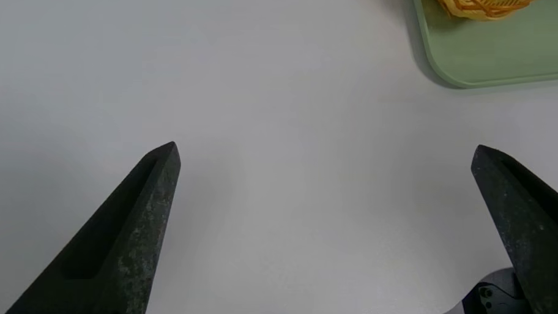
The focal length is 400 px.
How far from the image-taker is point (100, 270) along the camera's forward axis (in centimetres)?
7.6

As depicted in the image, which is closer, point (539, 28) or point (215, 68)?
point (215, 68)

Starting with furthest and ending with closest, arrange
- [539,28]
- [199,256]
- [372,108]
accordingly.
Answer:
[539,28]
[372,108]
[199,256]

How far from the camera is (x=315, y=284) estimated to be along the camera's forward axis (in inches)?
10.81

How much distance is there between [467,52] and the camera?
0.322 m

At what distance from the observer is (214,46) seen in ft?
1.023

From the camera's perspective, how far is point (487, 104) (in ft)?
1.030

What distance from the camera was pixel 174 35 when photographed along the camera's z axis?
31.2 centimetres

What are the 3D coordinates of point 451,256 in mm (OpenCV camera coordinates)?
(128, 74, 284)

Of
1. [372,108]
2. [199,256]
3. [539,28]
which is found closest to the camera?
[199,256]

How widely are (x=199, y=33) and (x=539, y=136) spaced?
0.940 ft

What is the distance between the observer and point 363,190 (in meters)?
0.292

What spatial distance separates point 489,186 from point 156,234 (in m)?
0.098

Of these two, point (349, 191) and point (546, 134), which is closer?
point (349, 191)

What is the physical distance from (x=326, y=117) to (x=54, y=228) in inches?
8.16

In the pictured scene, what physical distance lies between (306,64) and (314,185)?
97 mm

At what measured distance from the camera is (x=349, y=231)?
284 mm

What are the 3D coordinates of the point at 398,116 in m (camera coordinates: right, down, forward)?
(0.094, -0.032, 0.307)

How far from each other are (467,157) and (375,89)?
0.295 ft

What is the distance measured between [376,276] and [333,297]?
0.034 metres

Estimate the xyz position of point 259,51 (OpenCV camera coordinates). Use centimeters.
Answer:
(-1.5, -8.2, 31.3)

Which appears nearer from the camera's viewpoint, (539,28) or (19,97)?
(19,97)

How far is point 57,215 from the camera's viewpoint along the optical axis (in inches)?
10.85
